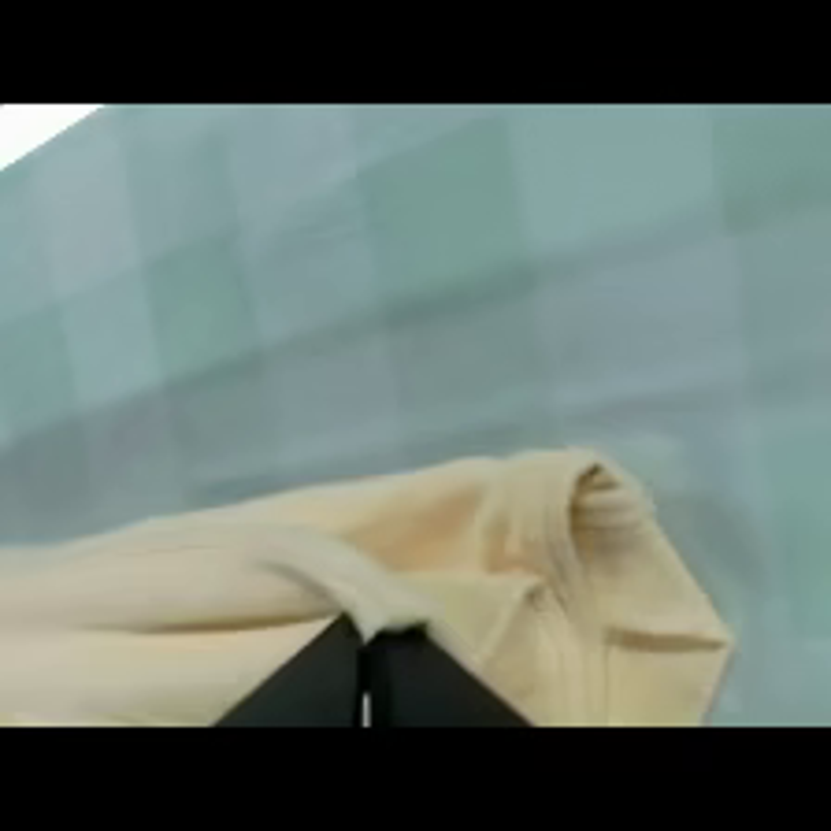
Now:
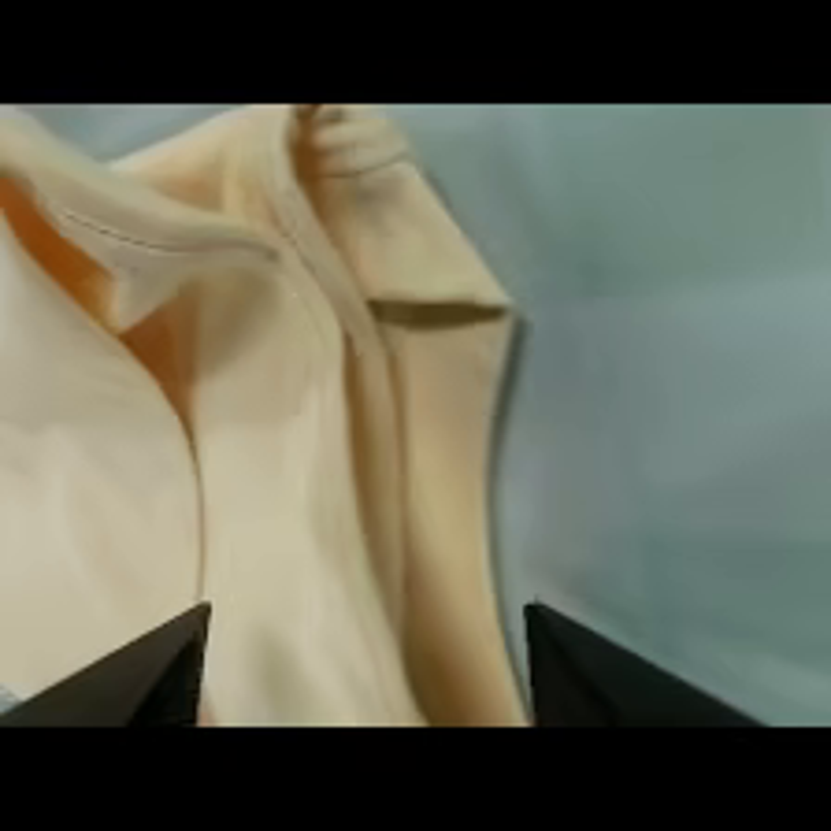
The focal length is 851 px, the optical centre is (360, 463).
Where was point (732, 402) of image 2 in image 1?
out of view
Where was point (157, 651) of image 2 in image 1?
on the gripper
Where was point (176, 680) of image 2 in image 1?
on the gripper
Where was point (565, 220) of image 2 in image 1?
[772, 580]
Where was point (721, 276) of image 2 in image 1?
out of view
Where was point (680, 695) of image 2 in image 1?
on the gripper
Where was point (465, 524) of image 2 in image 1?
out of view
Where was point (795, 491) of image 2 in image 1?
out of view
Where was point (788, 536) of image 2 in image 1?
out of view
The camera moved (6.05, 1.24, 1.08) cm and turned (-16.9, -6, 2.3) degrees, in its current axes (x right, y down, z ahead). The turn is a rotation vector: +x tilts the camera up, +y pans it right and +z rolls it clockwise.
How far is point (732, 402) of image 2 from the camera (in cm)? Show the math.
Same point in image 1: out of view, so can't triangulate
Depth by eye: about 13.1 cm
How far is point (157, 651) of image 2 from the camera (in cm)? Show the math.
Same point in image 1: it moves with the camera, so can't triangulate
Depth by eye: about 16.4 cm
